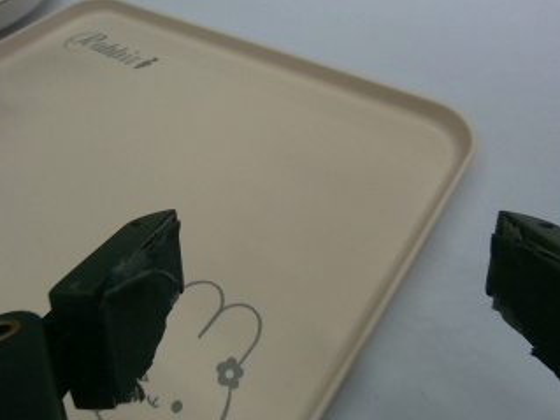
**Which is the more distant of point (415, 146) and point (225, 292)?**
Point (415, 146)

**I want to know how far point (304, 334) is from the camera.**
About 6.5 inches

**Say the depth of point (197, 48).**
About 12.3 inches

**depth from camera for point (146, 229)**
About 3.4 inches

**Camera-to-point (151, 273) range?**
About 3.2 inches

